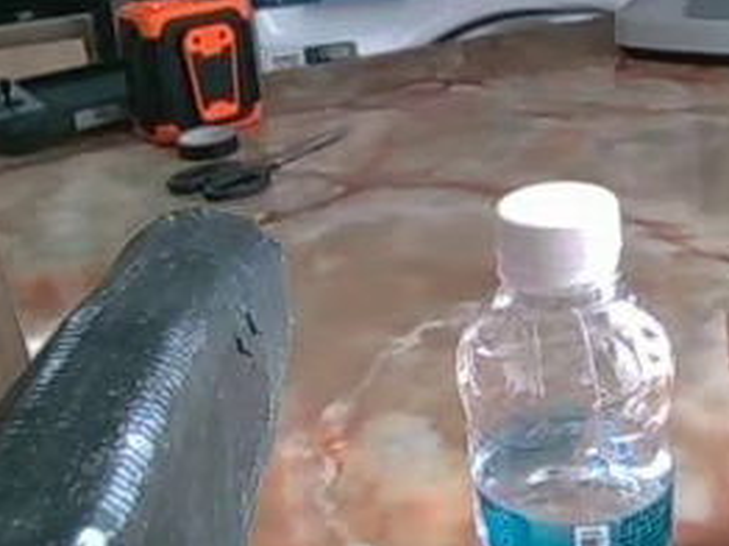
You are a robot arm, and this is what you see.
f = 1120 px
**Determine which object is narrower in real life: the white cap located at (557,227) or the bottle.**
The white cap.

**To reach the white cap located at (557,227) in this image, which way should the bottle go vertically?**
Up.

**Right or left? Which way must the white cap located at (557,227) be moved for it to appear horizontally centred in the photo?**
Left.

